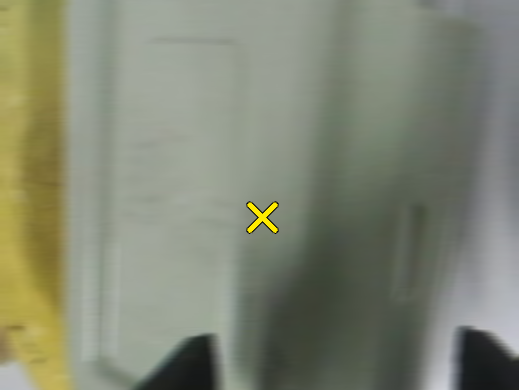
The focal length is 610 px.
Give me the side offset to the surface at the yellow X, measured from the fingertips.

1.5 cm to the left

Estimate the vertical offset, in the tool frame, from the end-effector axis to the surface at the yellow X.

2.5 cm up

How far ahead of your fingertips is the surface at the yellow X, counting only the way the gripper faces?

2.1 cm

